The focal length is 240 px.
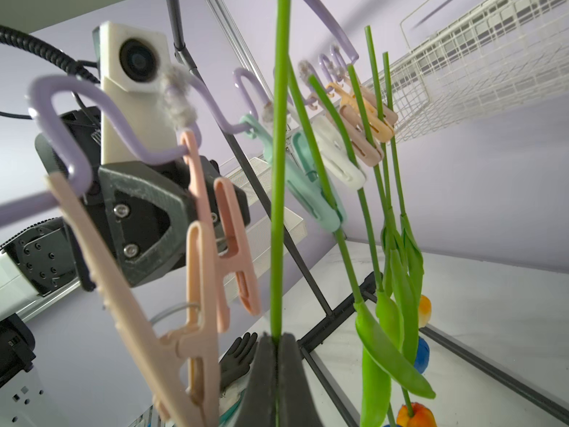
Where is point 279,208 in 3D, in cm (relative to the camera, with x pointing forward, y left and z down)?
(8.8, 0.2, -0.2)

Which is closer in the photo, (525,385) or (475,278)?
(525,385)

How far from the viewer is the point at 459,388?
0.35m

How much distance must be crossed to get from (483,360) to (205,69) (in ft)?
2.90

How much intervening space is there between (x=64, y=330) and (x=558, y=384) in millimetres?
935

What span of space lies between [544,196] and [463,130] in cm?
14.8

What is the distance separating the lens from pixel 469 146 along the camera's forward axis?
0.43 m

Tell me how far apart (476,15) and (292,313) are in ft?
2.17

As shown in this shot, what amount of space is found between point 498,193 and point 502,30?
0.24m

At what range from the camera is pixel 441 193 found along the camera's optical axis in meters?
0.52

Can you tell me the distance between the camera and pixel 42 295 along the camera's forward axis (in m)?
0.23

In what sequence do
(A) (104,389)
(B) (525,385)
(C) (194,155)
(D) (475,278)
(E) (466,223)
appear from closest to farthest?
(C) (194,155)
(B) (525,385)
(D) (475,278)
(E) (466,223)
(A) (104,389)

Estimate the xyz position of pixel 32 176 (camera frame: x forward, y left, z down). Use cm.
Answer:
(57.4, 62.1, -8.5)

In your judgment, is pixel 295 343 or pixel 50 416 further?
pixel 50 416

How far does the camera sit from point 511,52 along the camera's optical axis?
32.5 cm

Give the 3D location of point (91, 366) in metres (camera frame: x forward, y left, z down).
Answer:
(0.627, 0.508, 0.374)

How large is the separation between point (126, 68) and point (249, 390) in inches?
6.43

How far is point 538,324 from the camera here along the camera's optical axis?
36.8 cm

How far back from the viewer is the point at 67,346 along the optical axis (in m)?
0.60

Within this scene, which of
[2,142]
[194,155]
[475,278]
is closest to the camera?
[194,155]

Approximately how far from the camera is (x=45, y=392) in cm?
35.7

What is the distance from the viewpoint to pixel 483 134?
0.41 meters
